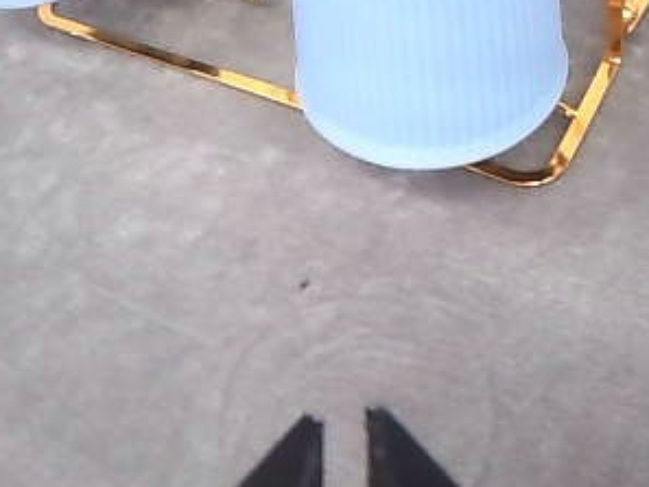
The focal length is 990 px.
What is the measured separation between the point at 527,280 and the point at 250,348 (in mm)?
86

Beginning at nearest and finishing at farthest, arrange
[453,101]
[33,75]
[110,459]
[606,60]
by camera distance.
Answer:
[453,101], [110,459], [606,60], [33,75]

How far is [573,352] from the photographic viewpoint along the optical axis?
28.0 cm

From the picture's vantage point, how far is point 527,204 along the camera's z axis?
31.1cm

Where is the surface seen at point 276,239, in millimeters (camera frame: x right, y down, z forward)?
(-16, -1, 321)

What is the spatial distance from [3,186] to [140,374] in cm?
10.0

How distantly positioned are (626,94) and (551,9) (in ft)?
0.26

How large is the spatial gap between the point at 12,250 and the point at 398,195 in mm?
132

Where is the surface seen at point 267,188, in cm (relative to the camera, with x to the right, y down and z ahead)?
(-1.9, -1.8, 33.3)

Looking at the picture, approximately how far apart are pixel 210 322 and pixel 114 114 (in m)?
0.10

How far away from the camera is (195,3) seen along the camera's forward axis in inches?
15.46

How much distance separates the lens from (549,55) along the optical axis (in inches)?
10.60

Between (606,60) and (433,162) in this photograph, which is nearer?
(433,162)

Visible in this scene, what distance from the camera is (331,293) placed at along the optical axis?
12.02 inches

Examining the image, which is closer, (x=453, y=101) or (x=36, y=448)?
(x=453, y=101)

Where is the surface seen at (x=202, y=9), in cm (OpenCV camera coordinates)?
(-4.9, -9.3, 39.0)

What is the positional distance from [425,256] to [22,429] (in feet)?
0.43

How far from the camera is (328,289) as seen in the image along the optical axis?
30.7 centimetres

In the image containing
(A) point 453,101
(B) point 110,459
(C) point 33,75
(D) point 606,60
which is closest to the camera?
(A) point 453,101

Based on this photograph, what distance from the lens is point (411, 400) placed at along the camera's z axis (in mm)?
281

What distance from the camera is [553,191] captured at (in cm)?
31.2

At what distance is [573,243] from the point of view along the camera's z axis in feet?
0.98

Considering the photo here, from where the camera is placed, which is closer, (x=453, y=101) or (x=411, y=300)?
(x=453, y=101)
